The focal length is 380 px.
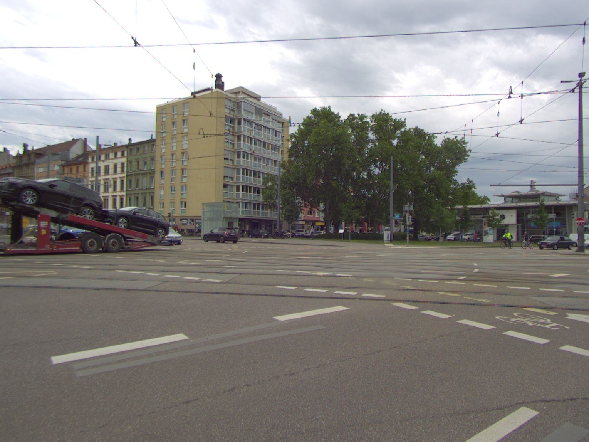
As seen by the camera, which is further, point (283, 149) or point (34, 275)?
point (283, 149)

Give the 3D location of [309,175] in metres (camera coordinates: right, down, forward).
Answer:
(2.13, -6.43, 55.48)

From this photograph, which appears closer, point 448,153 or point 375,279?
point 375,279

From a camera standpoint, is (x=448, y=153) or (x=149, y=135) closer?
(x=448, y=153)

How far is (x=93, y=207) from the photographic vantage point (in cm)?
1898

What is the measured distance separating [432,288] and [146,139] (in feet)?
232

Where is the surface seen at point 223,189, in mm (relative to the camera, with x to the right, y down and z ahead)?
(-11687, -5075, 62150)

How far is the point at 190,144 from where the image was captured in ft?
207

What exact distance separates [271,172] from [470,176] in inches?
1304

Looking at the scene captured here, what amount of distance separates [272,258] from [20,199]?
12337mm

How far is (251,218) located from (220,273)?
57911mm

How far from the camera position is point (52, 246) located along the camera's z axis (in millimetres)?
17048

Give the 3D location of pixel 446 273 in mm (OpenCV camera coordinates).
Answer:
(4543, 1514, 11433)

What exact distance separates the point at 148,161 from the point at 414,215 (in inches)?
1916

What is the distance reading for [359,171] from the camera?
5671 cm

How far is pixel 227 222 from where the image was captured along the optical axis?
149 feet

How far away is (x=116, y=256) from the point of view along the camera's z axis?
15.3 metres

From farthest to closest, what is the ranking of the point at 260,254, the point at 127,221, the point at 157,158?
the point at 157,158 → the point at 127,221 → the point at 260,254

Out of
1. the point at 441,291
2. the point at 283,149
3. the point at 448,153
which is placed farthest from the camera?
the point at 283,149

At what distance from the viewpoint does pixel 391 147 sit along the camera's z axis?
55.9 meters

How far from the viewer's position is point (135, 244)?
823 inches

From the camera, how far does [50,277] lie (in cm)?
888

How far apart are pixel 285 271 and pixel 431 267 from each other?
5.42 metres
